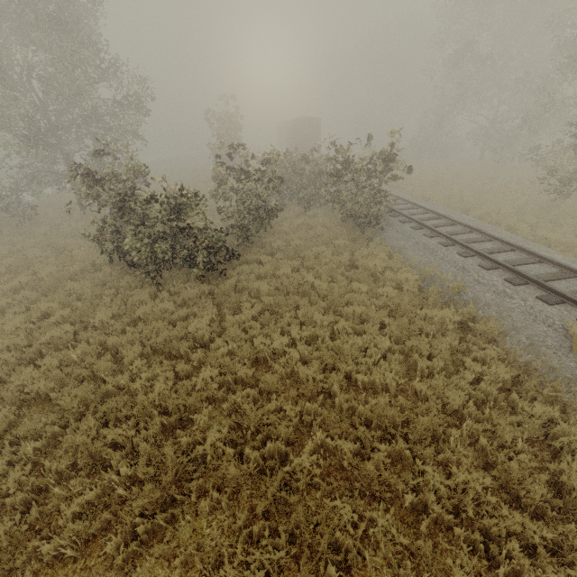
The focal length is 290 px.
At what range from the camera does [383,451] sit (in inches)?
188

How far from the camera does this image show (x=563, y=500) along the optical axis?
4102mm

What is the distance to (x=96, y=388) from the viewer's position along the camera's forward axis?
257 inches

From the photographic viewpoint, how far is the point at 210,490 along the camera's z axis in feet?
14.7

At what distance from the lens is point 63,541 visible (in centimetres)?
367

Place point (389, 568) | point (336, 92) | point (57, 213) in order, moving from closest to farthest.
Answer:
point (389, 568) < point (57, 213) < point (336, 92)

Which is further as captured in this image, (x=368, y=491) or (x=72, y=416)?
(x=72, y=416)

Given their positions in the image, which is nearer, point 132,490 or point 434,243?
point 132,490

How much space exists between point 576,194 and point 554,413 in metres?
18.9

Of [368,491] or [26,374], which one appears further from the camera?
[26,374]

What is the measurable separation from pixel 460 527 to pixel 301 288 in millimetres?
6831

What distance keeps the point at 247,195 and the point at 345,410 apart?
993cm

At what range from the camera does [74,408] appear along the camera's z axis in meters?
5.65

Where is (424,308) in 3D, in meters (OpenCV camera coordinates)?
(3.87, 0.58, 8.22)

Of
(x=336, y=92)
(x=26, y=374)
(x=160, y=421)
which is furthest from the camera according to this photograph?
(x=336, y=92)

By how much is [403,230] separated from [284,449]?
10910mm

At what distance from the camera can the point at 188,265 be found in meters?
10.9

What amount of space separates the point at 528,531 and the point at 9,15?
23.7m

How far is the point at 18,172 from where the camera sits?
821 inches

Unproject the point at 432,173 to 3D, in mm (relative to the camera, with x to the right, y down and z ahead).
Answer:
(12913, -10322, 25906)

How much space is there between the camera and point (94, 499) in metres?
4.43
